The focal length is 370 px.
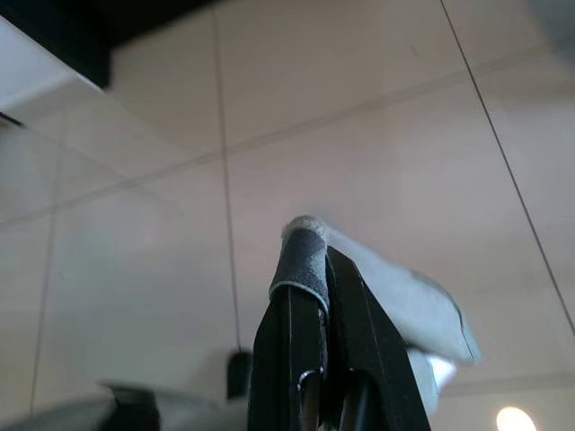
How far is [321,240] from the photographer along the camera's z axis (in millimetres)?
103

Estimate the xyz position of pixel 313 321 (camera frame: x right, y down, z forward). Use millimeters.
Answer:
(5, 21, 70)

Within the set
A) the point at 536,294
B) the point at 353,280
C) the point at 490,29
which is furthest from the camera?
the point at 490,29

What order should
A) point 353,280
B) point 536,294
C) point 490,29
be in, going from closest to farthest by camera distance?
1. point 353,280
2. point 536,294
3. point 490,29

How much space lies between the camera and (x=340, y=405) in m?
0.07

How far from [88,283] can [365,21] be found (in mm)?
933

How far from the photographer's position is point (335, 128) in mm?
838

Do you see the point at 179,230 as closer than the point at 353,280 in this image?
No

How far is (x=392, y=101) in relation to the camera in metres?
0.82

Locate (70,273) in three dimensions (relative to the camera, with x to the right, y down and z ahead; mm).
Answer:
(-549, 156, 913)

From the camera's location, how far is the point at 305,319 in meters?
0.07

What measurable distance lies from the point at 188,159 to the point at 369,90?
469 mm

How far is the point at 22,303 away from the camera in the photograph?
36.91 inches

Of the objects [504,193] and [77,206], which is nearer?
[504,193]

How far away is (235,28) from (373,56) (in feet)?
1.23

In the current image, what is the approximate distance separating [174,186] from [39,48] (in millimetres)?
509

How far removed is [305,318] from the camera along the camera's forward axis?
7.1cm

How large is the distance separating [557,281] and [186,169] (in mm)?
790

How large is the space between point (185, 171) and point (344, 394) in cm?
89.1

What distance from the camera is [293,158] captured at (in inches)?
33.02

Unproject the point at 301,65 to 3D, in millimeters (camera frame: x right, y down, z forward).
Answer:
(33, -356, 887)

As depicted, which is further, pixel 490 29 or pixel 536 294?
pixel 490 29

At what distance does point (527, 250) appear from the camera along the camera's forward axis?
2.033ft
